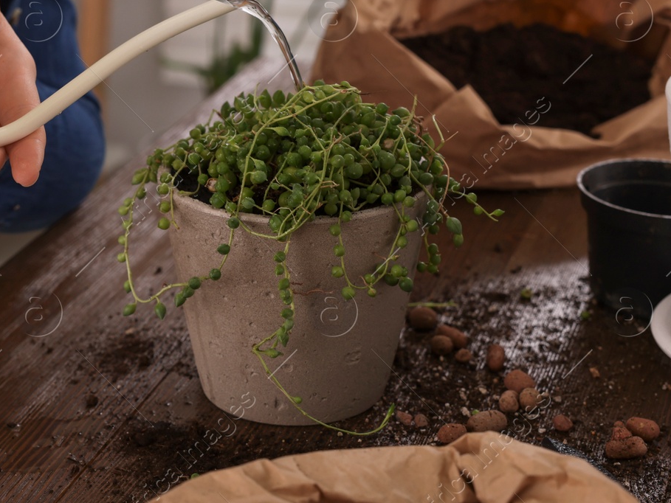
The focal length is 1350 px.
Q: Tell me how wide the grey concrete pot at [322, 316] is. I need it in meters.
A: 0.121
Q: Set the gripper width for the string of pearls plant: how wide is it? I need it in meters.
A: 0.186
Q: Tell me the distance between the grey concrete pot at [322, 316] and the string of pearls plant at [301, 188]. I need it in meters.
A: 0.071
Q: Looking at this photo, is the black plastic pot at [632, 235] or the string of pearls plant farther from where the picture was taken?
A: black plastic pot
